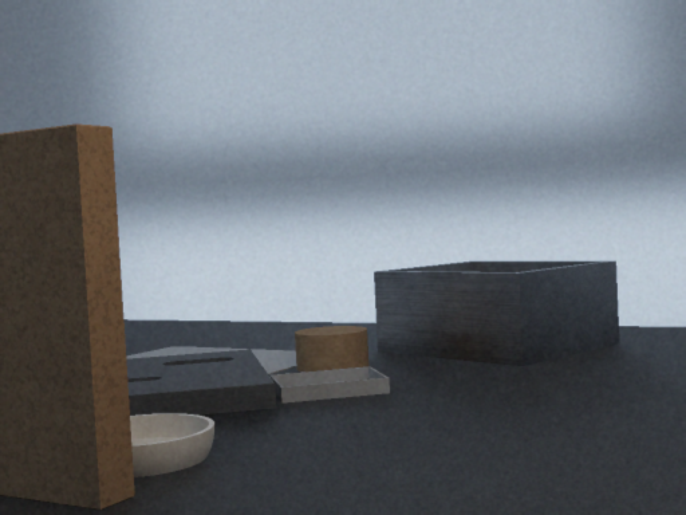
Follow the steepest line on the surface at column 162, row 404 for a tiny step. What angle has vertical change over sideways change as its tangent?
90°
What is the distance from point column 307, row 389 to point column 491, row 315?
7.6 inches
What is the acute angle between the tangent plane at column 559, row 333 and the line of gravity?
0°
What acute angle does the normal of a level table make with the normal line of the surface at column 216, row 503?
0°
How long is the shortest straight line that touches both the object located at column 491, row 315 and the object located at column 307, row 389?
4.3 inches
